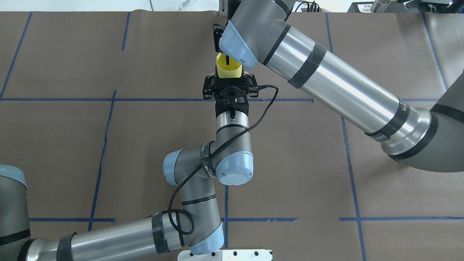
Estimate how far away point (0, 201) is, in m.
0.451
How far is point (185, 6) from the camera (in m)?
1.192
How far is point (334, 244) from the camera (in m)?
0.734
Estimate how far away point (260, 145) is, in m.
0.840
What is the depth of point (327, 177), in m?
0.802
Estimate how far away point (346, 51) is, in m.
0.976
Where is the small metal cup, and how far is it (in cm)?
(378, 6), 107.7 cm
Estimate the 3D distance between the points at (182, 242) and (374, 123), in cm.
41.6
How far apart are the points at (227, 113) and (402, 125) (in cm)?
32.3
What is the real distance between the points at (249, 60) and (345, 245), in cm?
62.7
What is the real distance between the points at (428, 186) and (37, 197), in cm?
120.9
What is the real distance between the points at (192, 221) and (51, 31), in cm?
98.3
